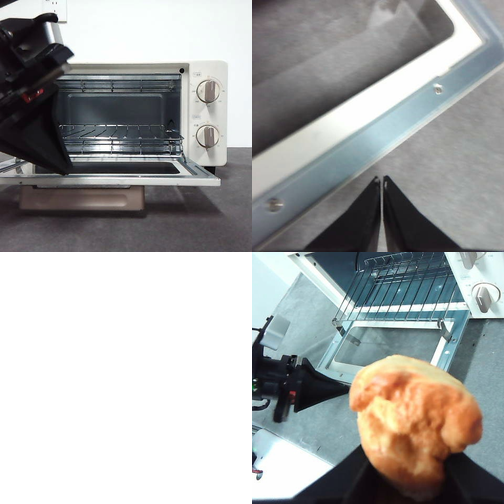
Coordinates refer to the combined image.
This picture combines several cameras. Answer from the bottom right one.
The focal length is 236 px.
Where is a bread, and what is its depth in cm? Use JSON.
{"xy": [414, 423], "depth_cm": 7.7}
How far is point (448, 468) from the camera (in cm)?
8.1
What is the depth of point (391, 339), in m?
0.492
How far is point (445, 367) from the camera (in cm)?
34.8
